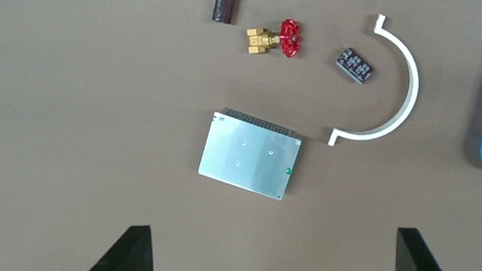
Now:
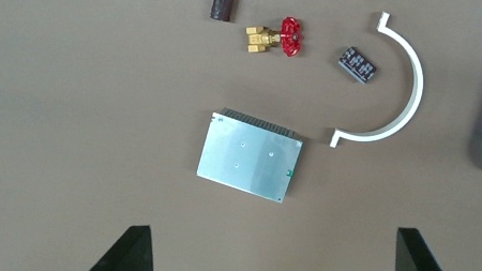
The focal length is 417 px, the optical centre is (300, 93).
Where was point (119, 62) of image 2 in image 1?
[123, 63]
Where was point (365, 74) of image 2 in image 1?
[362, 74]
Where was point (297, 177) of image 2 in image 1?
[296, 175]
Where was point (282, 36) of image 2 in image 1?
[281, 38]
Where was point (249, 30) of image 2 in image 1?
[249, 32]
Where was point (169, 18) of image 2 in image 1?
[172, 21]
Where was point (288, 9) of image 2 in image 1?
[287, 11]
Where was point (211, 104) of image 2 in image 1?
[212, 104]
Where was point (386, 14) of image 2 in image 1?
[382, 16]
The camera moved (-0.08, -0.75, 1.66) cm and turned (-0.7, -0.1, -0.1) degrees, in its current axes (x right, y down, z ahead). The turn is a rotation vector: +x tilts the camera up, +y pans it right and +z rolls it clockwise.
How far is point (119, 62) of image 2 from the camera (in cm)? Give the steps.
Match in image 1: (123, 63)
Lens distortion: small
With the camera's turn undone = (123, 63) rotated by (0.7, 0.1, 0.1) degrees = (124, 58)
Shift in x = 124 - 119 = 5 px, too small to triangulate
Estimated depth ≈ 60.5 cm
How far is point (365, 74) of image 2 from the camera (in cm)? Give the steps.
Match in image 1: (362, 74)
Lens distortion: small
With the camera's turn undone = (362, 74) rotated by (0.7, 0.1, 0.1) degrees = (363, 69)
Shift in y = 69 - 74 = -5 px, too small to triangulate
Estimated depth ≈ 55.7 cm
